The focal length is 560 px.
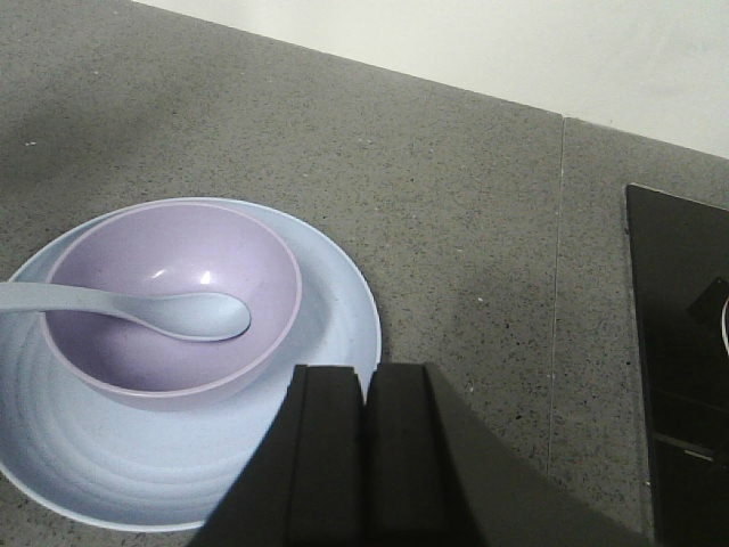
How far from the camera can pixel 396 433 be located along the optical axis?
0.088m

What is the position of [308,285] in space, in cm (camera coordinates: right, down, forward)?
(-3.9, 2.1, 37.5)

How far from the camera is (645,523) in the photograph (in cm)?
31.4

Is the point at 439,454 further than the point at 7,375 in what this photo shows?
No

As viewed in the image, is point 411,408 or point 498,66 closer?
point 411,408

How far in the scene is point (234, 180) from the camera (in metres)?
0.462

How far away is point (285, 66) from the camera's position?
0.599m

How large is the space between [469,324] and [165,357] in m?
0.198

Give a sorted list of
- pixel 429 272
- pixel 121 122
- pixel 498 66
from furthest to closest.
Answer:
1. pixel 498 66
2. pixel 121 122
3. pixel 429 272

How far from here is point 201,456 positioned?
297mm

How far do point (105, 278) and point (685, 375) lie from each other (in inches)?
14.75

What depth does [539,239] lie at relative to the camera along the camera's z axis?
462mm

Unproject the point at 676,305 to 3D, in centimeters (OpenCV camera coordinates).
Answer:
(23.0, 3.9, 42.5)

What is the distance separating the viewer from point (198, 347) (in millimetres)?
338

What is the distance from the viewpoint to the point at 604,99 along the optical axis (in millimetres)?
584

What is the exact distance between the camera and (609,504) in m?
0.318

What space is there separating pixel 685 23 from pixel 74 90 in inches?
21.92

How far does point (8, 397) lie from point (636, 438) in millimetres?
357

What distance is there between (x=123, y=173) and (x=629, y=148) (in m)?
0.476

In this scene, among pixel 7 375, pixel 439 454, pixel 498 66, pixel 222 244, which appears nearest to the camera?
pixel 439 454

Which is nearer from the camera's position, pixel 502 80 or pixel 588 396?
pixel 588 396

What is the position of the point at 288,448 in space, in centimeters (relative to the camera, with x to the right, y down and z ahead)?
(-1.1, 2.7, 8.0)

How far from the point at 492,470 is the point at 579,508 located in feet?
0.036
